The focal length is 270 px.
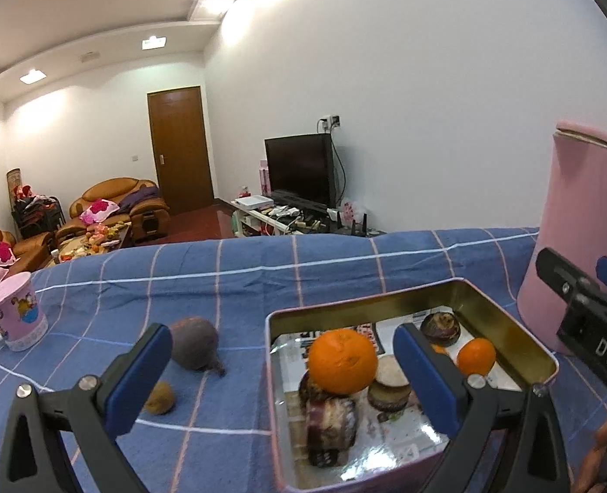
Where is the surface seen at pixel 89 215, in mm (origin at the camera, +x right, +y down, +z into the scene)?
(-2596, -389, 2468)

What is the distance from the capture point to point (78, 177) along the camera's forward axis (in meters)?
2.865

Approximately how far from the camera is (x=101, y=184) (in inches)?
115.85

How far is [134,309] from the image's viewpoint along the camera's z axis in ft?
0.887

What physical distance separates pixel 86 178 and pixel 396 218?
4.188m

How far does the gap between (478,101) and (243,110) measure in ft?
8.084

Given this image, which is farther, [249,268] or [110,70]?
[110,70]

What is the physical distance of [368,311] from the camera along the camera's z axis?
23.4 centimetres

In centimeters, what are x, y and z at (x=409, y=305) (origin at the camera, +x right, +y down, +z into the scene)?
(10.5, 5.7, 24.3)

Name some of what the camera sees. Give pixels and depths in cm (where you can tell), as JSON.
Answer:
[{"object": "big orange", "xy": [342, 361], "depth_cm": 14.8}, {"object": "pink mug", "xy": [14, 318]}, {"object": "metal tin", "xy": [503, 322], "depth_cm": 17.6}, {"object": "dark round fruit", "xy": [440, 326], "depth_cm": 21.1}, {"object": "purple fruit", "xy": [194, 344], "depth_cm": 19.5}, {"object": "small brown fruit", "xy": [159, 398], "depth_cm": 15.5}]

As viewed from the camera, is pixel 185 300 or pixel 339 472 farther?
pixel 185 300

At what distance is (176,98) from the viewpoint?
344.9 centimetres

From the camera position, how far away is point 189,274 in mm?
287

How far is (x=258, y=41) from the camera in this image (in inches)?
77.56

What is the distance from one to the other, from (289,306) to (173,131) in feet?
14.155

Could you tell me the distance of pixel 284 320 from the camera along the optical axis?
22.0cm

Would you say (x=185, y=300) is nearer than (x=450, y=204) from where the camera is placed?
Yes

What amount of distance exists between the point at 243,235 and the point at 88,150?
3040 millimetres
